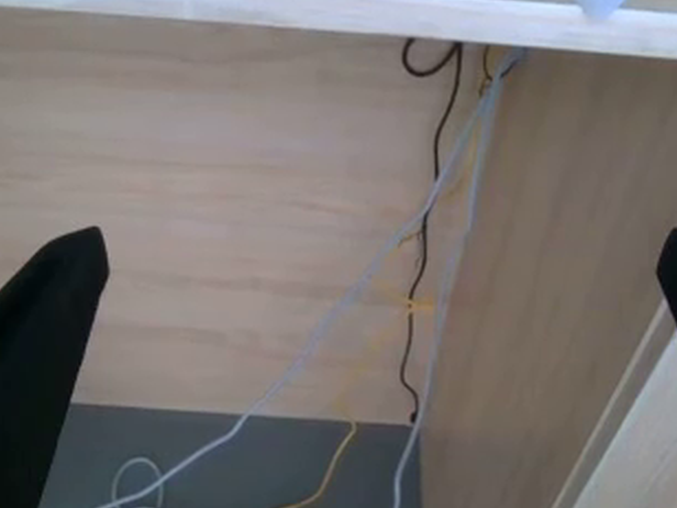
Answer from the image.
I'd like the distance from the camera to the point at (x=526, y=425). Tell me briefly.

Estimated at 65.1 cm.

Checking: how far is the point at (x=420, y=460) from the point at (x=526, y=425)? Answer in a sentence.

I get 56.6 cm.

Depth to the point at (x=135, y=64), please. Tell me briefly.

Close to 84.5 cm.

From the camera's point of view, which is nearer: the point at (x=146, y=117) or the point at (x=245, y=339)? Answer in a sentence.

The point at (x=146, y=117) is closer.

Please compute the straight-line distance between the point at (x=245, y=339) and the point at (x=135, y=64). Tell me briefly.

Roughly 46.0 cm in a straight line.

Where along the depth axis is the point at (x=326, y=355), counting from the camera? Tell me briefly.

114.9 cm from the camera.

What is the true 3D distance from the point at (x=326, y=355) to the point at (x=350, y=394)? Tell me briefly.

Somewhere around 10.3 cm.

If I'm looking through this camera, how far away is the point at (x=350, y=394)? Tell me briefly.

Roughly 120.9 cm from the viewpoint.

